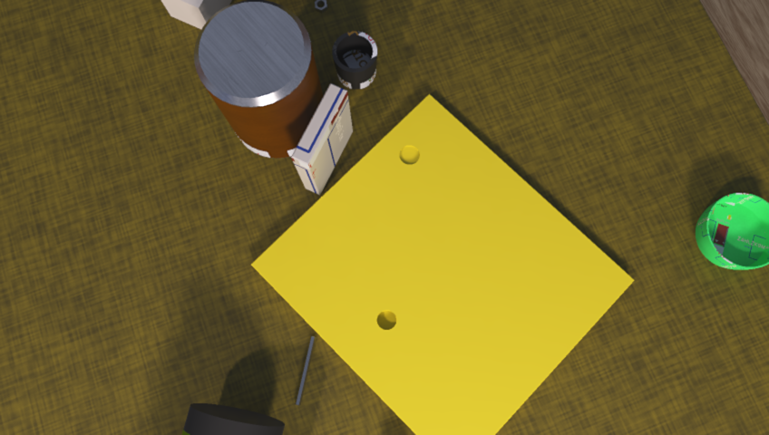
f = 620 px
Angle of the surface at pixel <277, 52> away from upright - 90 degrees
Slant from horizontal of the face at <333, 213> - 0 degrees
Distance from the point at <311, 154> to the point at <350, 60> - 12.7 cm
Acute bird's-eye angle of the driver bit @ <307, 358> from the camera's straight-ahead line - 11 degrees
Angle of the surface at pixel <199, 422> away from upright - 58 degrees
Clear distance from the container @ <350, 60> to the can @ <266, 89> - 1.8 cm
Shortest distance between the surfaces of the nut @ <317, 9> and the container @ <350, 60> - 4.4 cm
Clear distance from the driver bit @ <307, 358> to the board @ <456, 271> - 0.3 cm
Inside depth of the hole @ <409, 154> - 0.3 cm
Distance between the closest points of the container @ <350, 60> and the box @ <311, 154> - 3.2 cm
